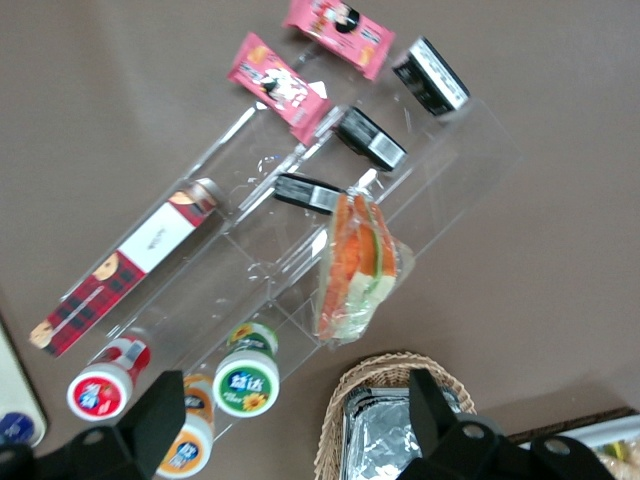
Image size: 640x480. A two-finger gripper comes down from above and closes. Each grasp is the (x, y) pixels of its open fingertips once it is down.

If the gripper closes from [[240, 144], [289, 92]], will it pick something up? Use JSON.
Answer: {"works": false, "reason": "finger_hits_object"}

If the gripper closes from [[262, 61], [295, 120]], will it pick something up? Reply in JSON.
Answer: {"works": false, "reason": "too_narrow"}

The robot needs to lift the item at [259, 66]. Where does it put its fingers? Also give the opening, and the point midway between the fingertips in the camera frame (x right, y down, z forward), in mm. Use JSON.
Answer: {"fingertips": [[262, 115], [298, 68]], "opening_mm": 70, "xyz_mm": [-52, -178, 460]}

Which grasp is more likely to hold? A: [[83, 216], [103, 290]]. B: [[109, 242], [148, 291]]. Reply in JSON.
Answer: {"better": "B", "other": "finger_hits_object"}

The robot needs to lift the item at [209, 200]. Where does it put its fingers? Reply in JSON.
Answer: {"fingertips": [[107, 250], [148, 287]]}

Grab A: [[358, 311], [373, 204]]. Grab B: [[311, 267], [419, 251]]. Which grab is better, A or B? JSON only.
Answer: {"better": "B", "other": "slips"}

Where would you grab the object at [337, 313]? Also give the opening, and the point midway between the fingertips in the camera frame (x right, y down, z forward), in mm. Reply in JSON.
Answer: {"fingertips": [[312, 272], [400, 291]], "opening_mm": 75, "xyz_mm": [27, 34, 316]}

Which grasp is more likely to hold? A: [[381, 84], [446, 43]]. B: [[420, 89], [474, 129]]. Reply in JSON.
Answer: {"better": "A", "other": "finger_hits_object"}

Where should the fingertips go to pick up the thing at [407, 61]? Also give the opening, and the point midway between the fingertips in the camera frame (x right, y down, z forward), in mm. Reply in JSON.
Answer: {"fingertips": [[400, 109], [462, 64]], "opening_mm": 80, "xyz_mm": [112, -161, 402]}

